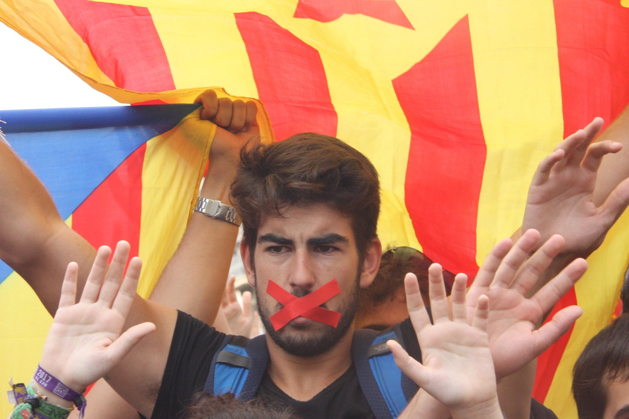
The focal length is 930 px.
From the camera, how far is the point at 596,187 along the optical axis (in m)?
2.68

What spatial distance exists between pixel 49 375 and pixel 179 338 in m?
0.56

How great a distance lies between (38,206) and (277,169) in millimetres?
680

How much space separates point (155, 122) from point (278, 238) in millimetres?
864

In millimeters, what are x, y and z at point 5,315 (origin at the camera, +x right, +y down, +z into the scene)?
(-1115, 383, 3288)

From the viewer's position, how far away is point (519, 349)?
6.77 feet

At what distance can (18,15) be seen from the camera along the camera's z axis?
113 inches

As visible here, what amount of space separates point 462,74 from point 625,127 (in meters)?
0.55

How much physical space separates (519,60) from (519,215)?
19.7 inches

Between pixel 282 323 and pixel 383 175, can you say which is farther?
pixel 383 175

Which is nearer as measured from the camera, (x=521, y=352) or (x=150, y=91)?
(x=521, y=352)

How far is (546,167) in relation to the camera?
8.30 feet

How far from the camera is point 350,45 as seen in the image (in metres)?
3.09

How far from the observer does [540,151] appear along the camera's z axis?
9.94ft

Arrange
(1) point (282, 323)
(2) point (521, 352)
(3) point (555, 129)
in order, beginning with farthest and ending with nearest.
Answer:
(3) point (555, 129) → (1) point (282, 323) → (2) point (521, 352)

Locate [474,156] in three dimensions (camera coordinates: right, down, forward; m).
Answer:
(0.52, -0.17, 3.06)

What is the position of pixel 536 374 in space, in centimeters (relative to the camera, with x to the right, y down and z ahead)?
(70, 53, 298)

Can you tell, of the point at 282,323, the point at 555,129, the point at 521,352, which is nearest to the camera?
the point at 521,352

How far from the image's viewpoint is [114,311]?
7.11ft

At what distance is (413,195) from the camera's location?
3133mm

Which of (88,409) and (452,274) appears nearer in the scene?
(88,409)

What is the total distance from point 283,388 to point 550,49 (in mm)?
1403

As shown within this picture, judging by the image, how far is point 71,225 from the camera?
3301 millimetres
